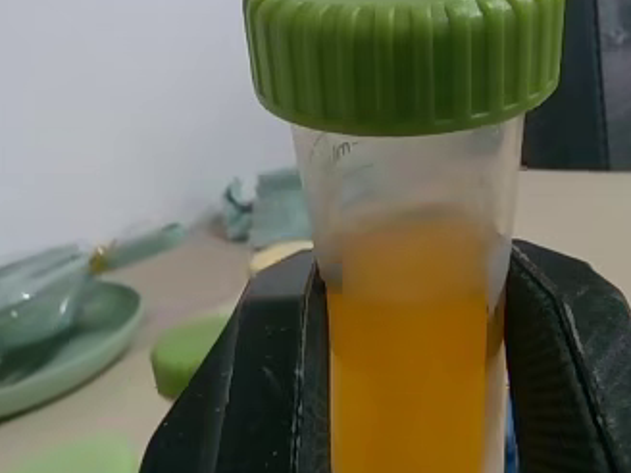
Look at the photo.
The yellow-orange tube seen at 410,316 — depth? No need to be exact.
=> 9 cm
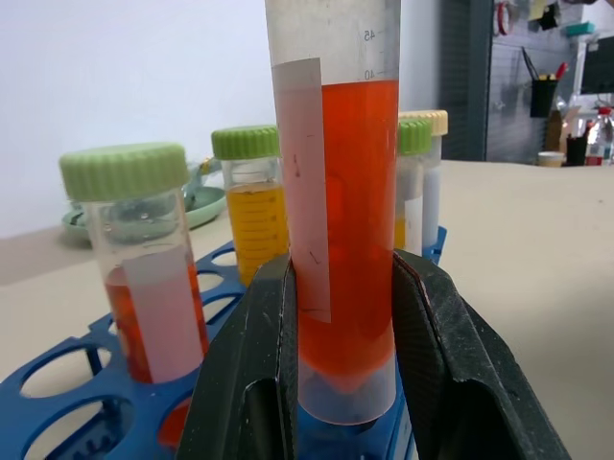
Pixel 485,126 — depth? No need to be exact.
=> 109 cm
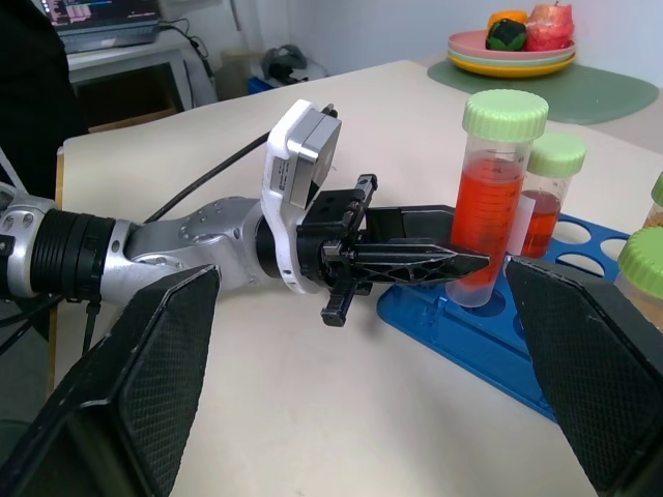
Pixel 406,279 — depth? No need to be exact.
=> 22 cm
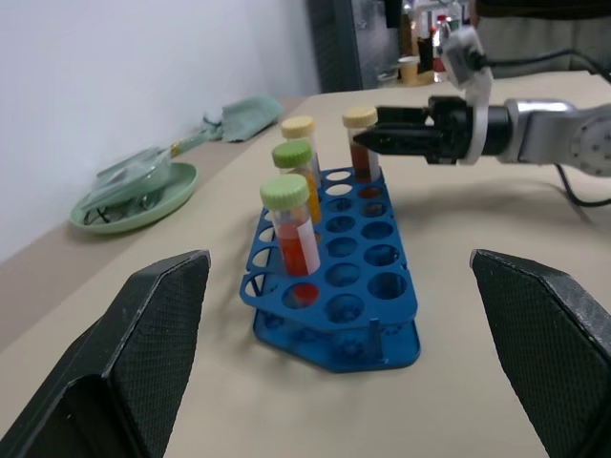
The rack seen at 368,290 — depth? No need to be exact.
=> 26 cm
